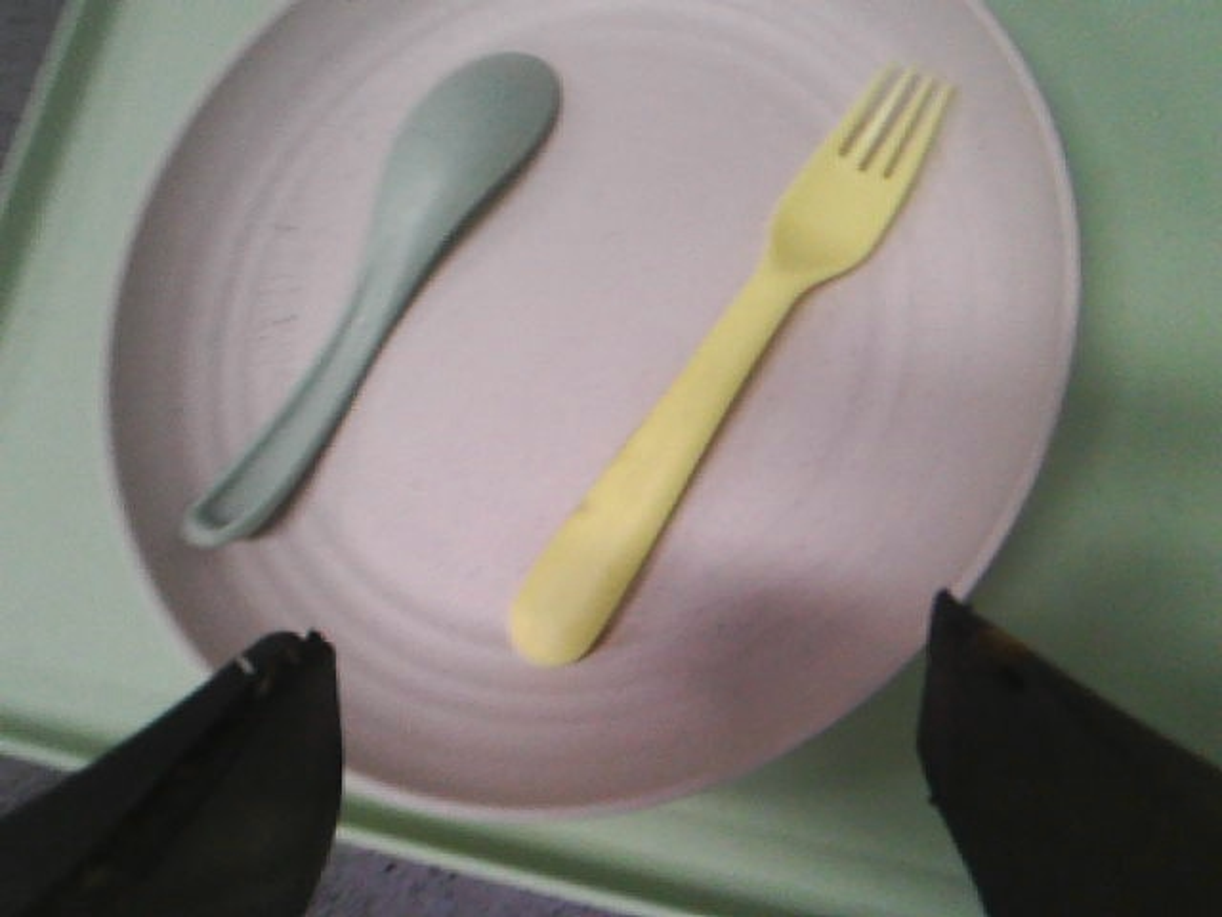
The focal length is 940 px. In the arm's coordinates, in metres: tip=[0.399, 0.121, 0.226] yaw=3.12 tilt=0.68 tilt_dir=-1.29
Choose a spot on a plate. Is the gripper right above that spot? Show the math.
Plate: at (573, 705)
Where the gripper would land: (724, 699)
Error right in the image ≈ -0.035 m
Error up in the image ≈ -0.001 m
Image right, in the arm's axes = (cos(yaw), sin(yaw)) = (cos(3.12), sin(3.12)) = (-1.000, 0.022)
Image up, in the arm's axes = (-sin(yaw), cos(yaw)) = (-0.022, -1.000)
Move = error right × image right + error up × image up = -0.035 × (-1.000, 0.022) + (-0.001) × (-0.022, -1.000) = (0.035, 0.000) m
Goal = tip + move = (0.399, 0.121) + (0.035, 0.000) = (0.434, 0.121) m
Distance to move = √(0.035² + 0.000²) = 0.035 m
Lined up (within 0.02 m)? 0.035 ≥ 0.02, so no
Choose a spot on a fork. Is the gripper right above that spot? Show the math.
Fork: at (736, 365)
Where the gripper would land: (724, 699)
Error right in the image ≈ 0.006 m
Error up in the image ≈ 0.076 m
Image right, in the arm's axes = (cos(yaw), sin(yaw)) = (cos(3.12), sin(3.12)) = (-1.000, 0.022)
Image up, in the arm's axes = (-sin(yaw), cos(yaw)) = (-0.022, -1.000)
Move = error right × image right + error up × image up = 0.006 × (-1.000, 0.022) + 0.076 × (-0.022, -1.000) = (-0.008, -0.076) m
Goal = tip + move = (0.399, 0.121) + (-0.008, -0.076) = (0.391, 0.045) m
Distance to move = √((-0.008)² + (-0.076)²) = 0.076 m
Lined up (within 0.02 m)? 0.076 ≥ 0.02, so no
